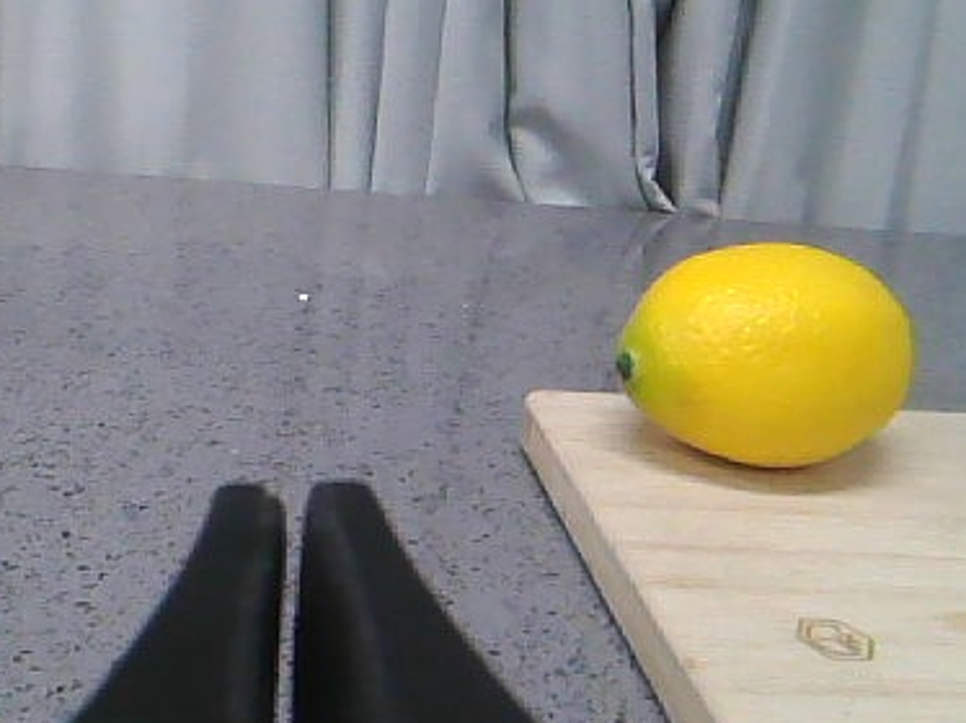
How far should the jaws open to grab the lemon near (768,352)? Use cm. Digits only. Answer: 8.3
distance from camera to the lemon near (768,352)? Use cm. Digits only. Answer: 35.6
